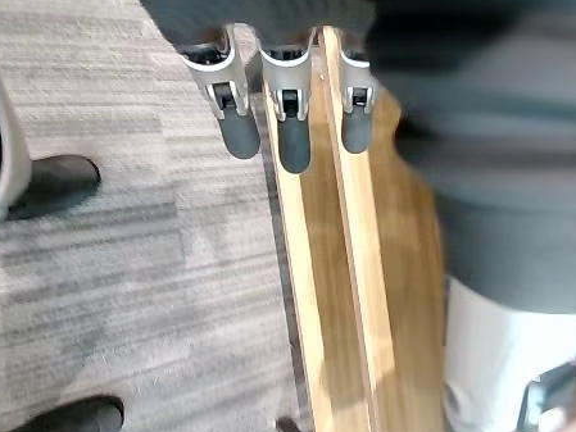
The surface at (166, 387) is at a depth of 55.4 cm.
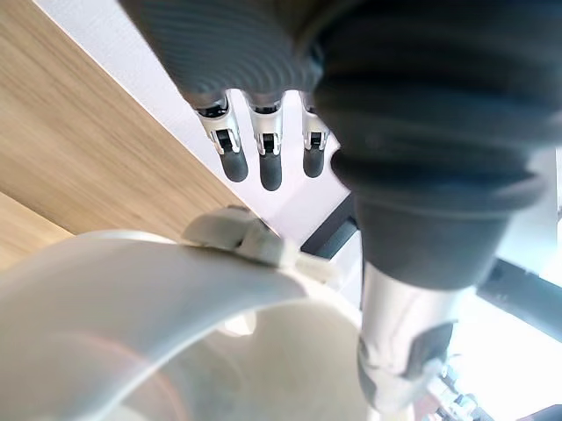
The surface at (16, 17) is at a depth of 9.9 cm.
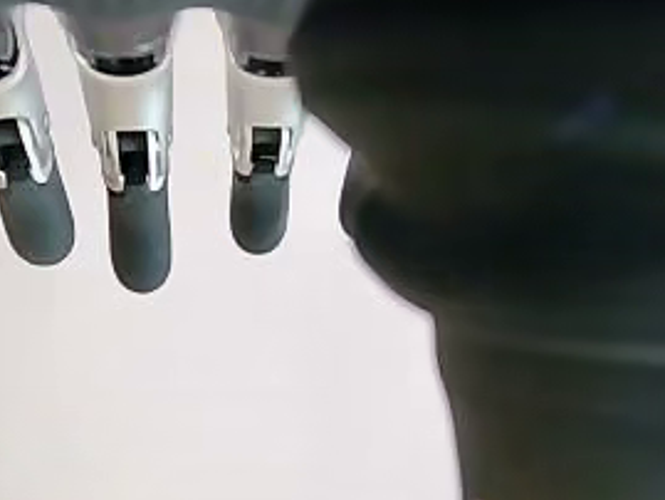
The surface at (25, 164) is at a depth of 12.7 cm.
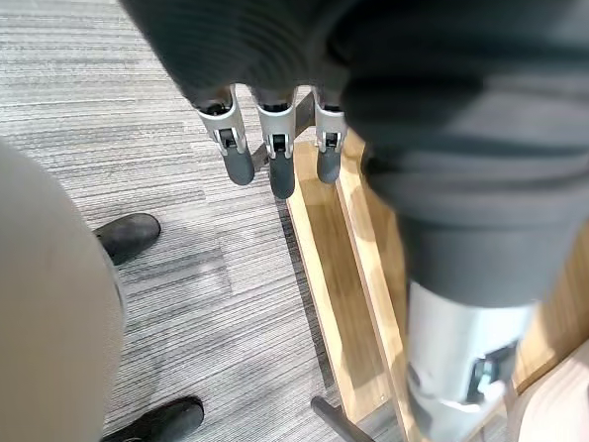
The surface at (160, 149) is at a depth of 53.3 cm.
